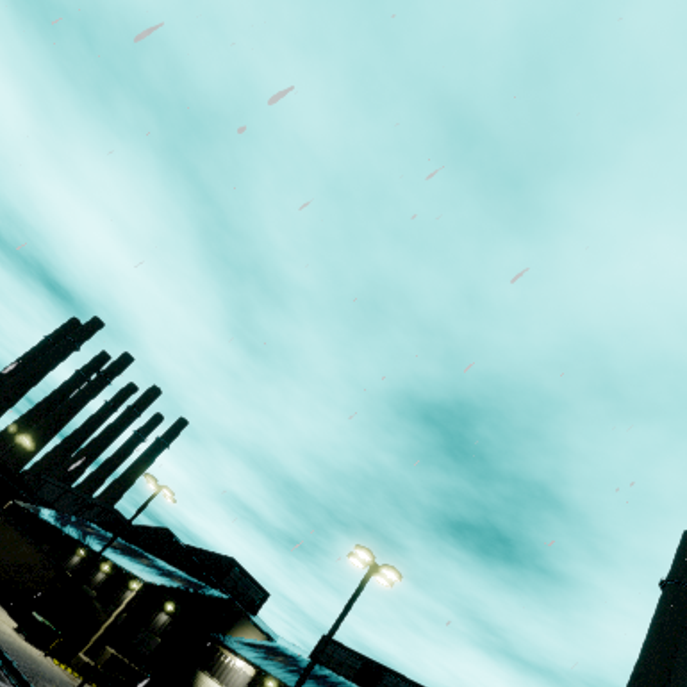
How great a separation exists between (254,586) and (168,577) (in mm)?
7534

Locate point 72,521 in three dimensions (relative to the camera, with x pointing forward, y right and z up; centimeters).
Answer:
(4761, -2283, -1575)

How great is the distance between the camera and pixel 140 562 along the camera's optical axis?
3780cm

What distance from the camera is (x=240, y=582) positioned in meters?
40.2

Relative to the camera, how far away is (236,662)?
3607 cm

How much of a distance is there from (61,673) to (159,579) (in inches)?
380

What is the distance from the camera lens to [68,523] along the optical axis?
4560 centimetres

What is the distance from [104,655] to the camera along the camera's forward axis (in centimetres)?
2952

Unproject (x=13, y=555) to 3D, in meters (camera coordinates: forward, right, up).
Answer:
(34.56, -20.26, -13.56)

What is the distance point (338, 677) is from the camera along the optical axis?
112 ft

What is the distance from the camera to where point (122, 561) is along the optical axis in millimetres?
35961

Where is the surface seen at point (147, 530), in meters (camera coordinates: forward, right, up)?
(46.56, -16.28, -16.25)

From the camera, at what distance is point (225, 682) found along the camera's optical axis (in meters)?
35.4

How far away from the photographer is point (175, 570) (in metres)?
40.2
